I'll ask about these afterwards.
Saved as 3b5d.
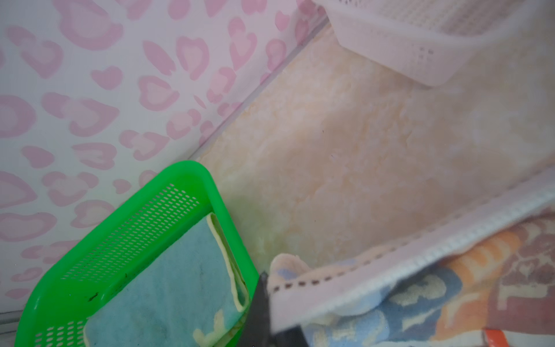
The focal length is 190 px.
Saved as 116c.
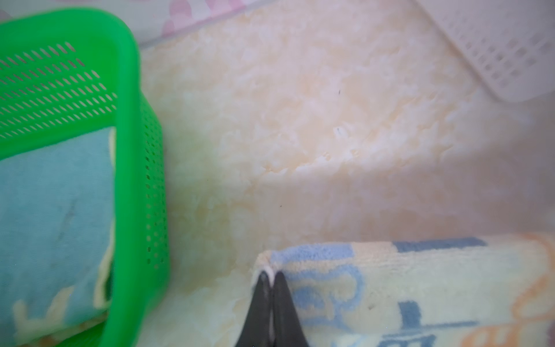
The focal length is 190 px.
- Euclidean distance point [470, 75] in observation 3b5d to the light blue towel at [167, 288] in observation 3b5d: 519mm.
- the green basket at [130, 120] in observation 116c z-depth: 118mm.
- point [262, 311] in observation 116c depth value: 69mm.
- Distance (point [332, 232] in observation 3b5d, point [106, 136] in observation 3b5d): 396mm.
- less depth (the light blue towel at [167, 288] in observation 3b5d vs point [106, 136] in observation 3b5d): The light blue towel at [167, 288] in observation 3b5d.
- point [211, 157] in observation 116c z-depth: 215mm.
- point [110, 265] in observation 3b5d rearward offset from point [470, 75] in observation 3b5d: 75mm.
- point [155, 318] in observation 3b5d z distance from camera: 274mm.
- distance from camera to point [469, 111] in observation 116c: 208mm.
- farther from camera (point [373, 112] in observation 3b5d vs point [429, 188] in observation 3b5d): Point [373, 112] in observation 3b5d.
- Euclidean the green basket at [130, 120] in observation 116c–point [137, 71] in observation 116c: 40mm.
